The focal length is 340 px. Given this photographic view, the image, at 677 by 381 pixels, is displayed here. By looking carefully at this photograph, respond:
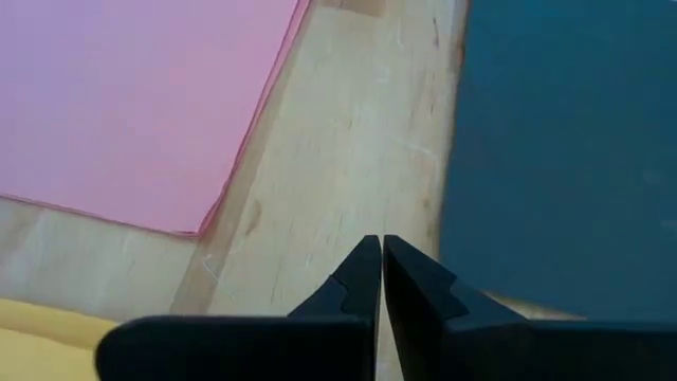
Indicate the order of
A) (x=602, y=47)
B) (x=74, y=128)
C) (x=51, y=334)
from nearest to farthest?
(x=51, y=334) < (x=74, y=128) < (x=602, y=47)

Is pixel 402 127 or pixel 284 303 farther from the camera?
pixel 402 127

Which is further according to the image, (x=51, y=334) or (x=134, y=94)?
(x=134, y=94)

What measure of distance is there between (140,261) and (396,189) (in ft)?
0.377

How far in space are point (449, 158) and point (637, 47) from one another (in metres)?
0.154

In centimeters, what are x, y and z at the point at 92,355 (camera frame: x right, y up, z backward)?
(-9.2, -5.9, -12.5)

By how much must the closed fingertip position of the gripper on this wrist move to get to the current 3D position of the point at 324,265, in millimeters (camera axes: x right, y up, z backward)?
(-17, -11, -37)

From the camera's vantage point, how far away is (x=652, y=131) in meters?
0.186

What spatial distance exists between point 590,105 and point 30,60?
0.295 metres

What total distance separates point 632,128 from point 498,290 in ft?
0.411

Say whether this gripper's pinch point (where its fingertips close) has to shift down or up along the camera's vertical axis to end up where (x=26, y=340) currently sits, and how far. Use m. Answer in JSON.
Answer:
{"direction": "down", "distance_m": 0.035}

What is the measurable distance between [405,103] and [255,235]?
10.1cm

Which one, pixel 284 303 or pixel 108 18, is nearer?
pixel 284 303

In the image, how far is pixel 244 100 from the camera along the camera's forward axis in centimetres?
17.2

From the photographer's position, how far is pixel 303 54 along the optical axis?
0.184 meters

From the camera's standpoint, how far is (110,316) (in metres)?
0.132

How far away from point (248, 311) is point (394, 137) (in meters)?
0.105

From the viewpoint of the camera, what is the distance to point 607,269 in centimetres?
15.6

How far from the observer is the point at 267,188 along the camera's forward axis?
6.15 inches

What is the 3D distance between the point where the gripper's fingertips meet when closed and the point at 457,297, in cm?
4.6

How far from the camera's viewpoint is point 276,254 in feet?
0.480

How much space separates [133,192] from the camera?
15.1cm

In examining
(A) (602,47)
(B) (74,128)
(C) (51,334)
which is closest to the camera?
(C) (51,334)

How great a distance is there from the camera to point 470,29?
0.200 meters

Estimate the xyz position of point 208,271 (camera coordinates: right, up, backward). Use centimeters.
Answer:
(-5.5, -3.2, -14.1)

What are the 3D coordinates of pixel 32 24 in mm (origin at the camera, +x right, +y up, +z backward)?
(-161, 88, -177)

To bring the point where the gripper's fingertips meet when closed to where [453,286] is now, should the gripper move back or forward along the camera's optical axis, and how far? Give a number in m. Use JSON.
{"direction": "back", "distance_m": 0.038}
